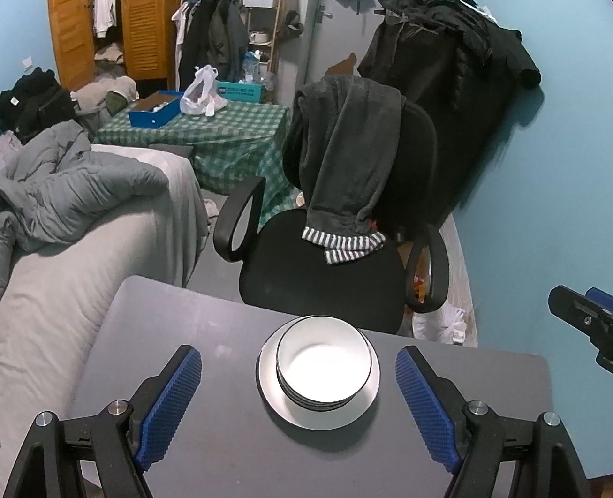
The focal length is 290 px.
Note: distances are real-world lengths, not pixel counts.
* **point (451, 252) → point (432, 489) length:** 962 mm
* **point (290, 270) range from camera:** 780 mm
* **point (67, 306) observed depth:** 605 mm
